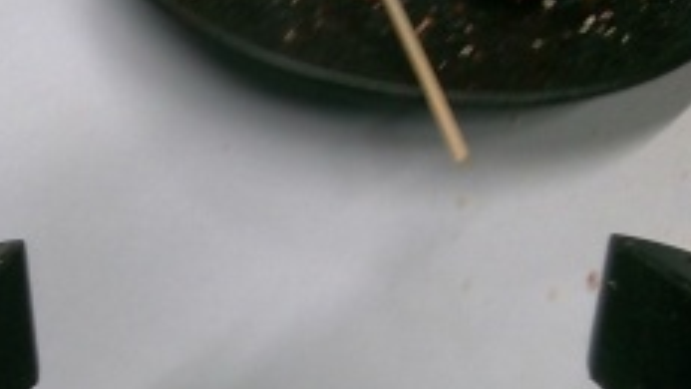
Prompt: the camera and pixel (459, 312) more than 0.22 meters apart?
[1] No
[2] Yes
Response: [1] No

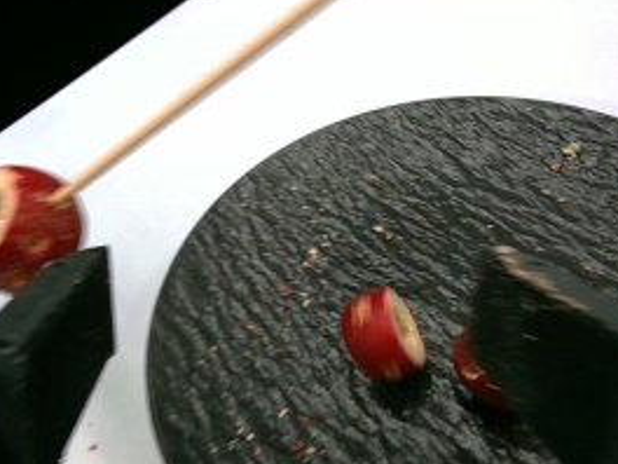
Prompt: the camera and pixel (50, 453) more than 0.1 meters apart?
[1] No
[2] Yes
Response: [1] No

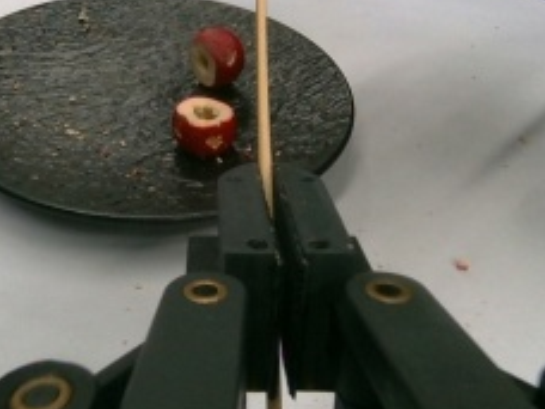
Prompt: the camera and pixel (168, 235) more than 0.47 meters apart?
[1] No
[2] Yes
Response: [1] No

